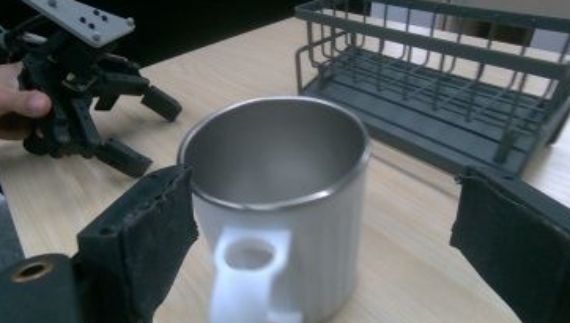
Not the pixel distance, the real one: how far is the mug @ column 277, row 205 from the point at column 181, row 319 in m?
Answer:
Around 0.123 m.
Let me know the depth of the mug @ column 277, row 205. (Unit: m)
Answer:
Around 0.124 m.
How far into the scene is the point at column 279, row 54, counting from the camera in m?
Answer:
Around 0.516 m.
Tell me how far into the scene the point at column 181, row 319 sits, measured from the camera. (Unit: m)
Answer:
Around 0.202 m.
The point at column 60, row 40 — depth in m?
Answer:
Around 0.262 m.
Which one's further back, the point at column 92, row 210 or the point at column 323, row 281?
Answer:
The point at column 92, row 210.
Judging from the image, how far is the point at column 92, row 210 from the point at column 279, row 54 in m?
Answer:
Around 0.343 m.
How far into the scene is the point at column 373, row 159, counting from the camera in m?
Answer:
Around 0.300 m.
